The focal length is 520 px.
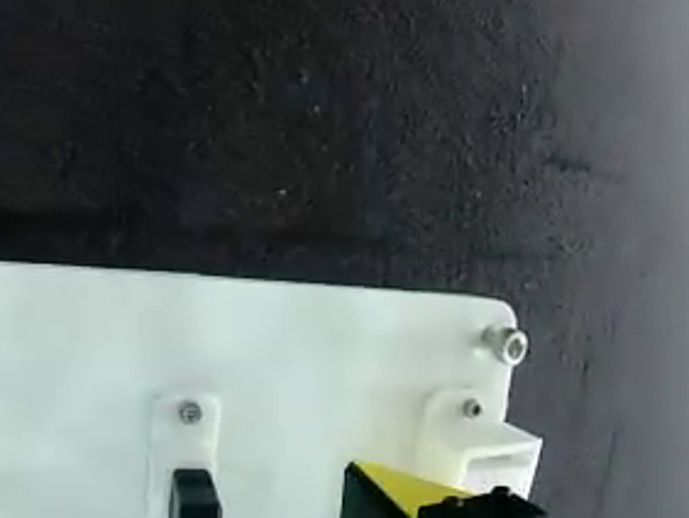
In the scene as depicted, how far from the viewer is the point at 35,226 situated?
10.2 cm

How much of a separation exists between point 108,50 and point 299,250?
0.068m

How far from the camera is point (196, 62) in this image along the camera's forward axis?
0.382 feet

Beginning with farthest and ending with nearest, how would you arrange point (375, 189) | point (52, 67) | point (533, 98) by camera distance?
point (533, 98)
point (375, 189)
point (52, 67)

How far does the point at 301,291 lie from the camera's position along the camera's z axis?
119 mm

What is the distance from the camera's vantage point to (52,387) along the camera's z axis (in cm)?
9.7

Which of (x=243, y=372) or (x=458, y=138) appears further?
(x=458, y=138)

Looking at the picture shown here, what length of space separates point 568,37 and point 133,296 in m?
0.172

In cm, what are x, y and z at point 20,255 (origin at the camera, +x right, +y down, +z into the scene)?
(-7.3, -0.2, 10.1)

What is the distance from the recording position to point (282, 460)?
0.119 m

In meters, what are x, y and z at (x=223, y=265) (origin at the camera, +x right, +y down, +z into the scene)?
(-0.028, 0.001, 0.120)

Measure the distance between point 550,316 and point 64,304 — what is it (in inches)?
5.68

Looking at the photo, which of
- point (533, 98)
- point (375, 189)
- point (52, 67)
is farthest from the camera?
point (533, 98)

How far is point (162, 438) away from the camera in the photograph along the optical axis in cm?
10.6

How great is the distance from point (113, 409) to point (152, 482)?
0.80 inches

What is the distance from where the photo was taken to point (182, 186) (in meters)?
0.116

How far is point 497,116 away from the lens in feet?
0.498

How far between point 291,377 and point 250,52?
0.080 m

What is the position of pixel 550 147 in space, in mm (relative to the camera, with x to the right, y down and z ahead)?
(71, -36, 161)

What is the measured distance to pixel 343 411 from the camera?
0.124 metres

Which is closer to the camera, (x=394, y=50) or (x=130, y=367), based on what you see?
(x=130, y=367)

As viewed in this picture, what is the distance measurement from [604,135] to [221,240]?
147 millimetres
